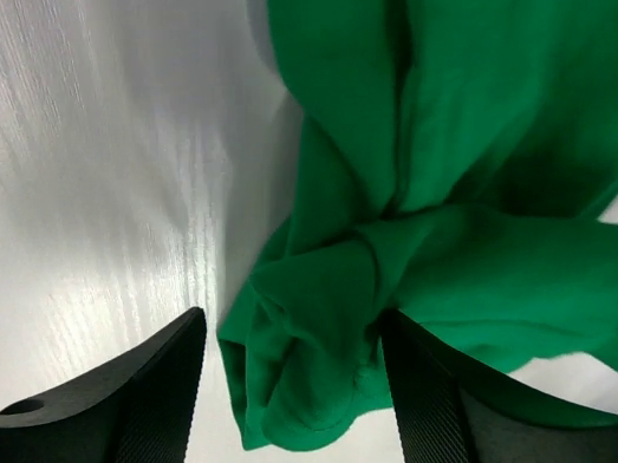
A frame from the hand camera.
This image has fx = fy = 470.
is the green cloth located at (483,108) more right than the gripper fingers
Yes.
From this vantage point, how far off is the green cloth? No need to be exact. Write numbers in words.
Thirteen centimetres.
